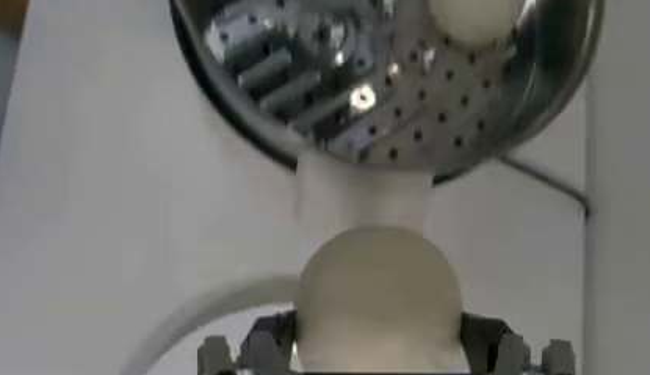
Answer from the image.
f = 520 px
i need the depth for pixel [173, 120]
The distance from the camera to pixel [173, 120] comes out to 0.506 m.

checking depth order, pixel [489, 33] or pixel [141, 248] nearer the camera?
Checking pixel [489, 33] against pixel [141, 248], the one with less depth is pixel [489, 33].

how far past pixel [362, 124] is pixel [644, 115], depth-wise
Relative to pixel [362, 124], pixel [644, 115] is further back by 0.127 m.

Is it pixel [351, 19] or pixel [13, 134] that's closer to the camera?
Measured from the camera, the closer of pixel [351, 19] and pixel [13, 134] is pixel [351, 19].

